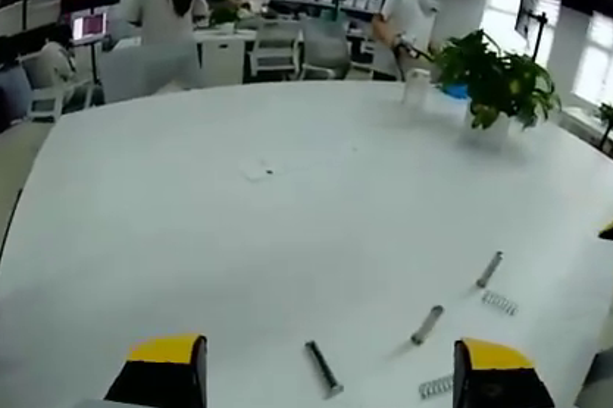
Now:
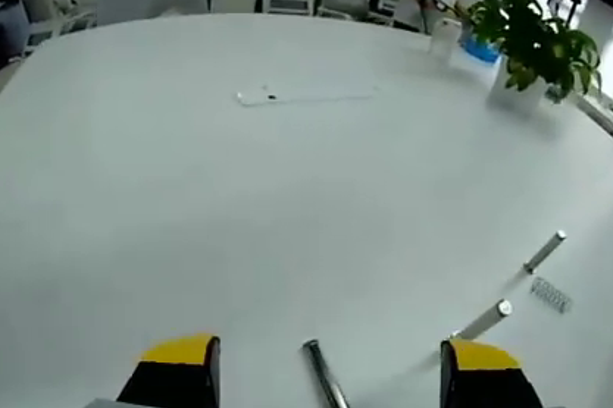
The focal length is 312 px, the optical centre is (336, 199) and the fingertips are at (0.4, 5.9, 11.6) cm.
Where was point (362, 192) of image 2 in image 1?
[346, 240]
